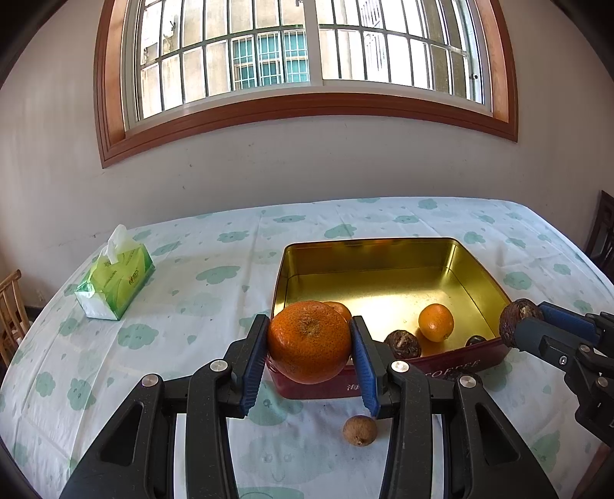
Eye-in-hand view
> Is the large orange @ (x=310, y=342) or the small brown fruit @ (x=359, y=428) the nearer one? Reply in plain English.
Comparing how far the large orange @ (x=310, y=342) and the small brown fruit @ (x=359, y=428) are from the camera, the nearer is the large orange.
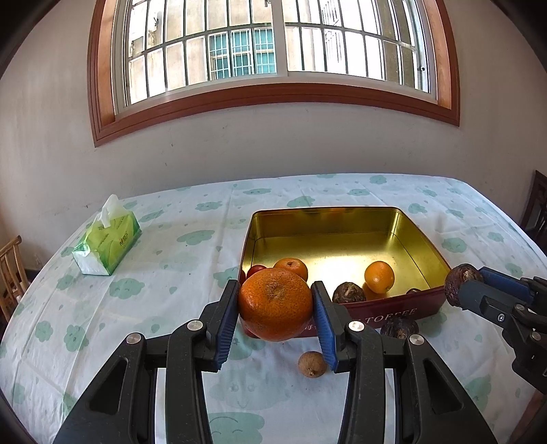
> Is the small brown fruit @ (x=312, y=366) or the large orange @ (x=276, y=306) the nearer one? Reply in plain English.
Comparing how far the small brown fruit @ (x=312, y=366) and the large orange @ (x=276, y=306) are from the camera, the nearer is the large orange.
